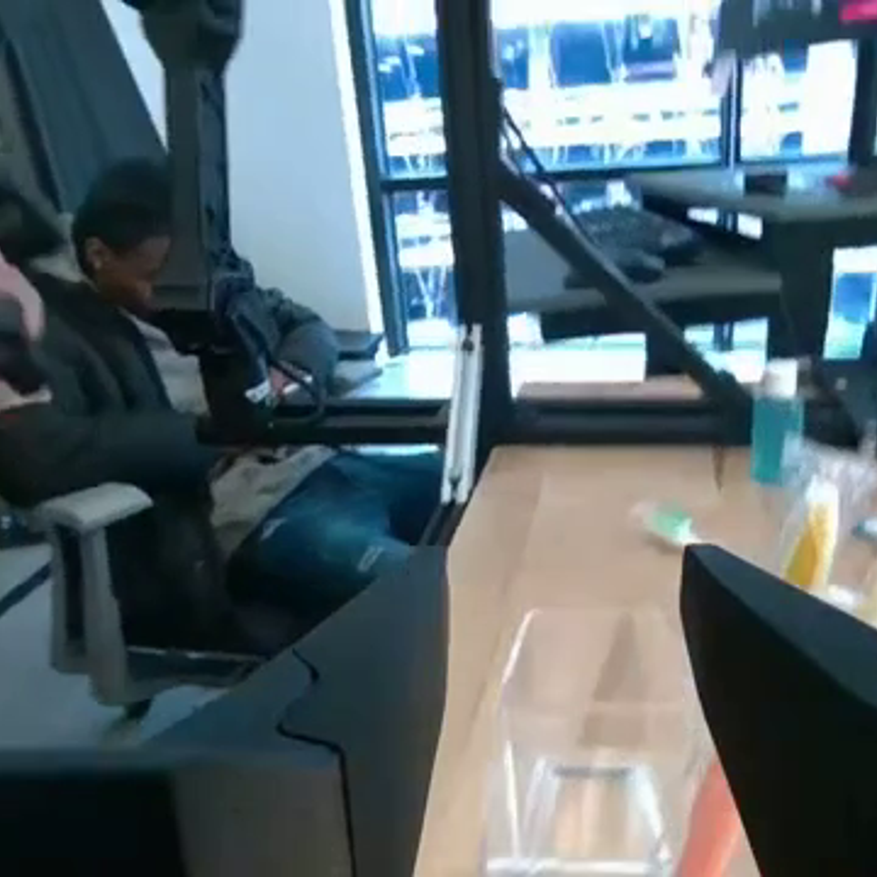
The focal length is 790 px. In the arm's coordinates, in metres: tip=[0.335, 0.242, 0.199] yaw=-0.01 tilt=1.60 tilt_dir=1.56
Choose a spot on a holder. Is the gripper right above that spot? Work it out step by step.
Holder: at (578, 717)
Going straight down, the gripper lands: below the image
Error right in the image ≈ 0.009 m
Error up in the image ≈ 0.216 m
Image right, in the arm's axes = (cos(yaw), sin(yaw)) = (cos(-0.01), sin(-0.01)) = (1.000, -0.010)
Image up, in the arm's axes = (-sin(yaw), cos(yaw)) = (0.010, 1.000)
Move = error right × image right + error up × image up = 0.009 × (1.000, -0.010) + 0.216 × (0.010, 1.000) = (0.011, 0.216) m
Target = tip + move = (0.335, 0.242) + (0.011, 0.216) = (0.346, 0.458) m
Distance to move = √(0.011² + 0.216²) = 0.216 m
Lined up (within 0.02 m)? 0.216 ≥ 0.02, so no
